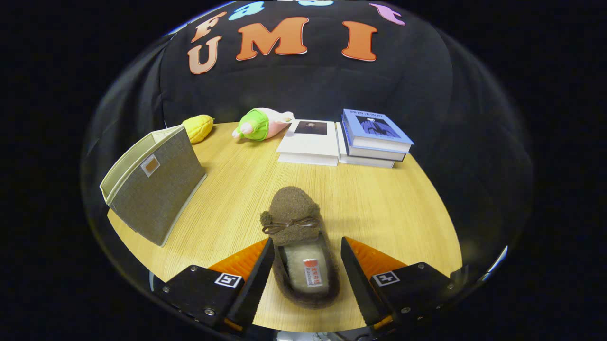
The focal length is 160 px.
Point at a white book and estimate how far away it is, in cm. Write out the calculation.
Position in the image: (308, 143)
Endpoints: (282, 139), (337, 144)
Apparent size = √((337 - 282)² + (144 - 139)²) = 55 px
Real size ≈ 16.2 cm
Distance = focal length · real size / apparent size = 160 · 16.2 / 55 = 47.1 cm
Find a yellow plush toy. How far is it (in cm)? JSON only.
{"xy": [199, 123], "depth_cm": 49.9}
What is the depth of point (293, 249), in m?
0.181
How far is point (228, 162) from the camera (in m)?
0.427
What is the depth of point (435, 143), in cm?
66.9
